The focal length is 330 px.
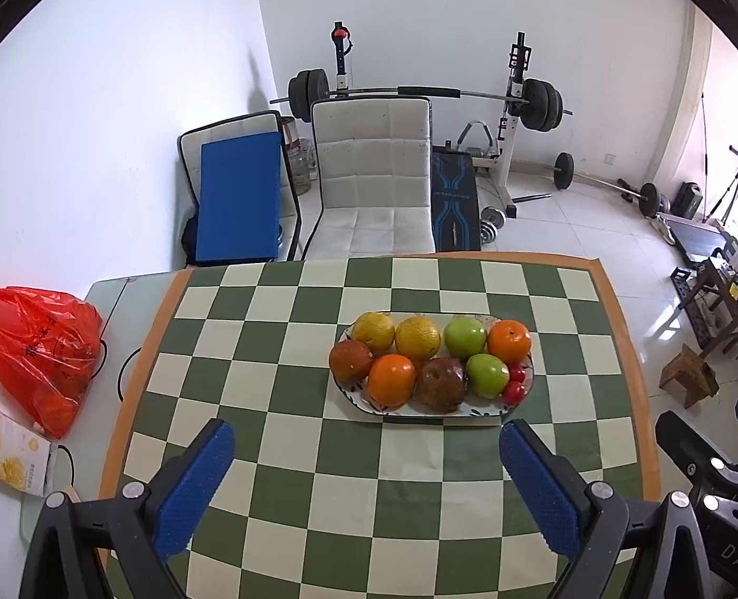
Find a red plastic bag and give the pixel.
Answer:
[37,349]

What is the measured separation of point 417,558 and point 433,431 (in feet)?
0.541

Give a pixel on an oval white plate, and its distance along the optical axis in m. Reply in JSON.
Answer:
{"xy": [415, 408], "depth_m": 0.383}

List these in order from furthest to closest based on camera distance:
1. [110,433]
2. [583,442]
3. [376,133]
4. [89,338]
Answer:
[376,133] > [89,338] > [110,433] > [583,442]

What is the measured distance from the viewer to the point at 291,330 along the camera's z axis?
49.4 centimetres

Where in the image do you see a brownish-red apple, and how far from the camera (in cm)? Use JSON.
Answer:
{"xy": [442, 382], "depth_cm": 35.8}

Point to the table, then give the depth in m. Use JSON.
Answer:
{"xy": [309, 468], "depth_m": 0.361}

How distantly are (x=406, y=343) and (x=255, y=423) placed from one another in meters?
0.232

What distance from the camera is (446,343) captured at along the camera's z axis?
0.423m

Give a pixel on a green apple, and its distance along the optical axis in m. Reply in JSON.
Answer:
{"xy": [464, 335], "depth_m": 0.409}

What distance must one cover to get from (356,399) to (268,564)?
0.246 meters

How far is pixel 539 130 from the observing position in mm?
1483

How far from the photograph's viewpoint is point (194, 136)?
937 millimetres

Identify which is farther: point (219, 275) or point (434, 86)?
point (434, 86)

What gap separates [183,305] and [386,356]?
40.9 centimetres

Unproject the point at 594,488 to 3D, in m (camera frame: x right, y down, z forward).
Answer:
(0.061, 0.049, 0.059)

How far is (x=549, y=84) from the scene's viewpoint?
4.243 ft

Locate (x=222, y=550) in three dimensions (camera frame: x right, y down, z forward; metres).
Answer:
(-0.187, 0.314, 0.287)

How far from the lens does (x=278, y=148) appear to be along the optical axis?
0.939 m

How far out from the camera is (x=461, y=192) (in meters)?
1.632

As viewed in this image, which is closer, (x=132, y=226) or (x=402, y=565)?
(x=402, y=565)

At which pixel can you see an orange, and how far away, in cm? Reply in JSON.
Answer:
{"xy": [508, 341], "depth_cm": 39.0}

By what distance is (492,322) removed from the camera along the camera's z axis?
1.479ft
